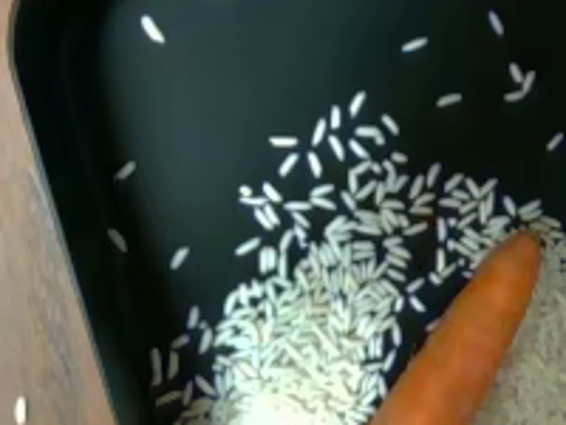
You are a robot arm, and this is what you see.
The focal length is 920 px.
Work out how far pixel (230, 264) is from the camera's viewpoint.
Answer:
Roughly 23.7 cm.
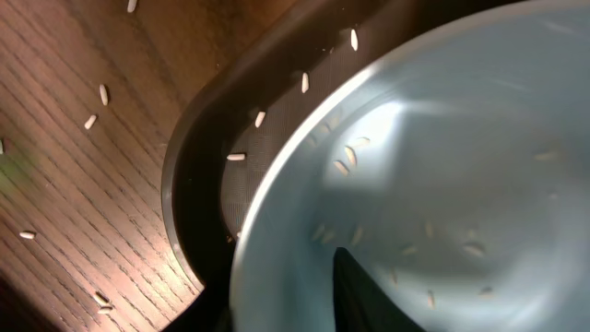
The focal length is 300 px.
Work out how far pixel (227, 253) is from the camera's viewpoint.
Answer:
Roughly 11.1 cm.
